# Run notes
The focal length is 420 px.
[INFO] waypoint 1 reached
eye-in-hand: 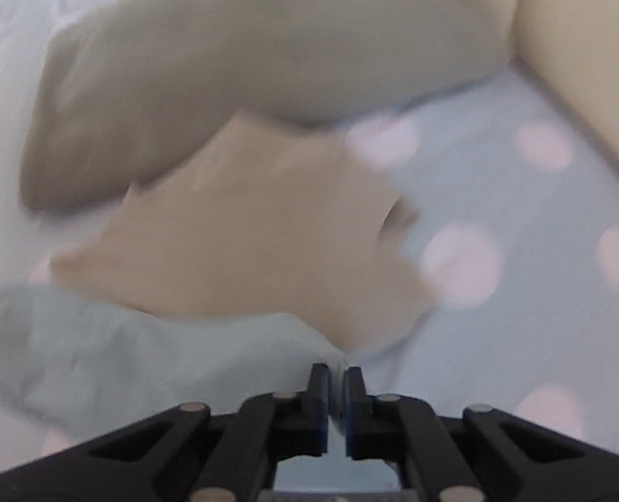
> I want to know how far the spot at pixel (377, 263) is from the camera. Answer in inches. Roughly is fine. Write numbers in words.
Eleven inches
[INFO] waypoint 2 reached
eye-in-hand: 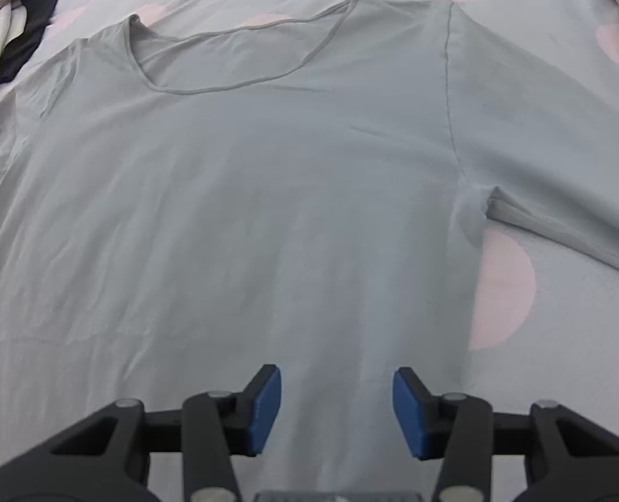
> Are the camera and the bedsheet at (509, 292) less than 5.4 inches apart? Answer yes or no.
No
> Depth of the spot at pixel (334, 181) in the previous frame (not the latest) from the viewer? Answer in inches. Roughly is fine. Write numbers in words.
Twelve inches
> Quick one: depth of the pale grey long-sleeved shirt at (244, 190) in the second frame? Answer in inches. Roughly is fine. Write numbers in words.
Ten inches
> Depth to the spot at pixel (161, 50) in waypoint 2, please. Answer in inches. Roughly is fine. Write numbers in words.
Fourteen inches
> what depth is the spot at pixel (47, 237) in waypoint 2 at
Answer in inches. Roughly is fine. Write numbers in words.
Eleven inches
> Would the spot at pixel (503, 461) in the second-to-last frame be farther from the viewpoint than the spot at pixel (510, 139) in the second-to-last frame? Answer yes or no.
No
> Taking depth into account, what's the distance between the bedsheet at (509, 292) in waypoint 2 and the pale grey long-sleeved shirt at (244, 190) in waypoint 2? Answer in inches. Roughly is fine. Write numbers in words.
Seven inches
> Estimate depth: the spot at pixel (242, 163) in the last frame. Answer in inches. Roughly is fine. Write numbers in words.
Eleven inches
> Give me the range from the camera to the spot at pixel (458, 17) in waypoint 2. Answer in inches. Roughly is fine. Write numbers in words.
Eleven inches
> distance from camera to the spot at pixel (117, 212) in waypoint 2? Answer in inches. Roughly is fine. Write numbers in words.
Eleven inches
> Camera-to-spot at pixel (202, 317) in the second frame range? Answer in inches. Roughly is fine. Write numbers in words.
Nine inches
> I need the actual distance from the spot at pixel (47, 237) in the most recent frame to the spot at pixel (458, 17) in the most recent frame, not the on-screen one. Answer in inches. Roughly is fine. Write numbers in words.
Fourteen inches
